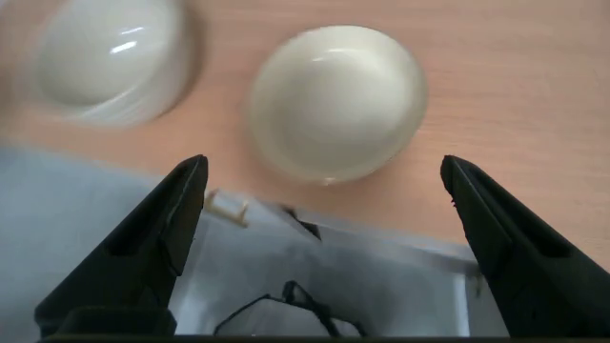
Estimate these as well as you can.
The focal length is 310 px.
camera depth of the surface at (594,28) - 0.251 meters.
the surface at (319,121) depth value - 0.265 meters.
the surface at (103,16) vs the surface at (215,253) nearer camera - The surface at (103,16).
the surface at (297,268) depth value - 0.977 meters.
